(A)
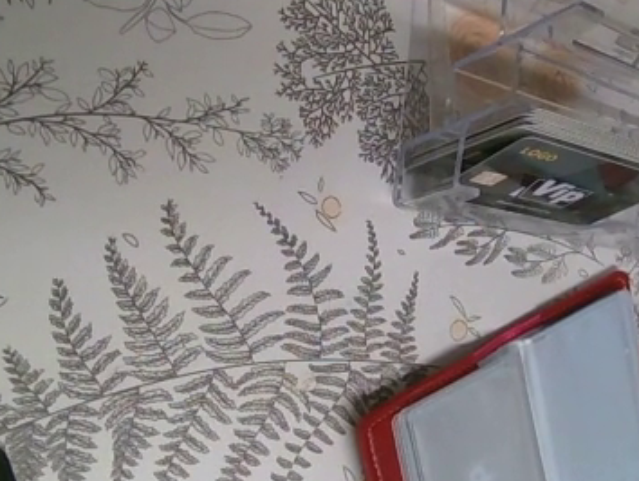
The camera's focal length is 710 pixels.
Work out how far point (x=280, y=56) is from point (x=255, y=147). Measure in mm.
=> Around 31 millimetres
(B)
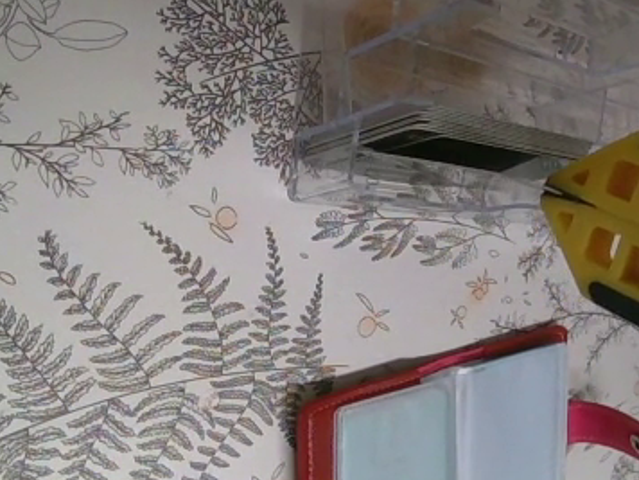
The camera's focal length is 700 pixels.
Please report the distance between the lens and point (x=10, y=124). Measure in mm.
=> Around 181 millimetres
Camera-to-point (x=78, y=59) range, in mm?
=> Around 190 millimetres
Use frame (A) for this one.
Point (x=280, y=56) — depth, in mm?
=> Around 225 millimetres
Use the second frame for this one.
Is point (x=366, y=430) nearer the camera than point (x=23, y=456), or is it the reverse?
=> Point (x=23, y=456)
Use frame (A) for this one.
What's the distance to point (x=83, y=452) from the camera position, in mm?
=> Around 196 millimetres
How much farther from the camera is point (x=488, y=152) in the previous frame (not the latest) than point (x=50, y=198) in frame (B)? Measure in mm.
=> 32 millimetres
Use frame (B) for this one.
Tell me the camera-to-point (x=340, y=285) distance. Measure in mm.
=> Around 254 millimetres
